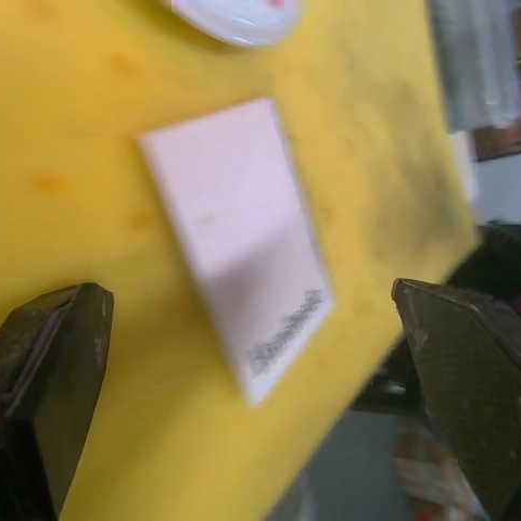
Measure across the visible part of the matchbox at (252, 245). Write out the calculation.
Physical size ≈ 8.0 cm
Endpoints: (204, 117), (295, 359)
Size in pixels = √((295 − 204)² + (359 − 117)²) = 259 px
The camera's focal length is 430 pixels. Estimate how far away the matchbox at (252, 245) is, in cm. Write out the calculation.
Depth = focal length × physical size / size in pixels = 430 × 8.0 / 259 = 13.3 cm
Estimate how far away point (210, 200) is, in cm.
11.4
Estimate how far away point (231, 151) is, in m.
0.124
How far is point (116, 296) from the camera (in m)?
0.094
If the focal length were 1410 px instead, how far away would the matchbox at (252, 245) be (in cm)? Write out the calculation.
Depth = focal length × physical size / size in pixels = 1410 × 8.0 / 259 = 43.6 cm
